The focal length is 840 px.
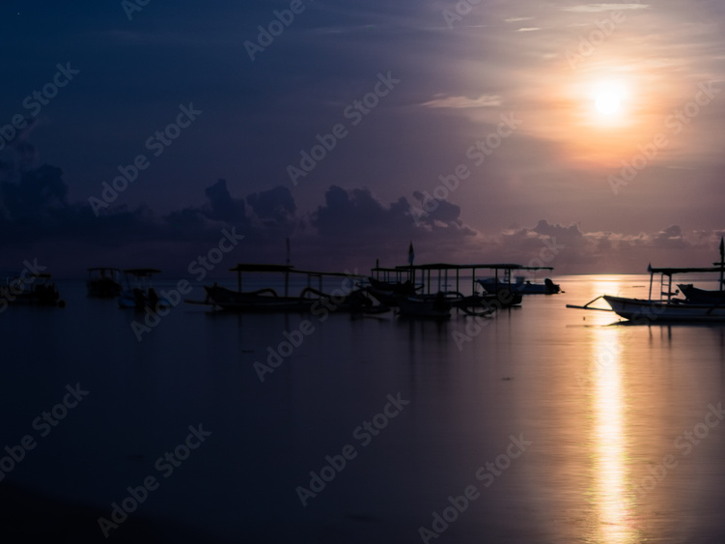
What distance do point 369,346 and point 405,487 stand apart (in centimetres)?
2235

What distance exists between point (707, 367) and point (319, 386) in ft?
39.3

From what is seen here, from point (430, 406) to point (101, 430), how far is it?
22.9 feet

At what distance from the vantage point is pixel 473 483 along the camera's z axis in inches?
458

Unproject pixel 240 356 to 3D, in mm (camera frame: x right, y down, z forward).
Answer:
(-4378, 3031, 30359)

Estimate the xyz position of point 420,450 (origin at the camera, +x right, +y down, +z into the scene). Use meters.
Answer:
(0.97, 2.98, 13.92)

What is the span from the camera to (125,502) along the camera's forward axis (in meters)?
10.9

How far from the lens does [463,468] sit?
12586 millimetres

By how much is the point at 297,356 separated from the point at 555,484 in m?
19.4

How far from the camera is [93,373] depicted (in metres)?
26.3

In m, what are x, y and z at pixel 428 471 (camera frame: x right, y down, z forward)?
(0.99, 2.98, 12.50)

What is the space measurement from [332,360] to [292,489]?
56.0 ft

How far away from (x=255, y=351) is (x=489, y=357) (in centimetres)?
900

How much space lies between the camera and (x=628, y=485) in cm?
1117

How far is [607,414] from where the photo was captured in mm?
17339

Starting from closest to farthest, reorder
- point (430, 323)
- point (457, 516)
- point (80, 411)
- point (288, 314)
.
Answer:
point (457, 516) < point (80, 411) < point (430, 323) < point (288, 314)

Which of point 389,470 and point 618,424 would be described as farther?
point 618,424

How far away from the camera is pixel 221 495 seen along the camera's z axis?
11217 millimetres

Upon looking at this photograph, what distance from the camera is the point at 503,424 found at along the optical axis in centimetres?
1615

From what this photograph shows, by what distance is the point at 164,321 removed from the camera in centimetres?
5325

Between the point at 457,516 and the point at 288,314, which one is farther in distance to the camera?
the point at 288,314

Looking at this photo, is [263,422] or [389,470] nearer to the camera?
[389,470]

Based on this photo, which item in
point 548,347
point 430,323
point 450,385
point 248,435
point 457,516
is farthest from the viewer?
point 430,323
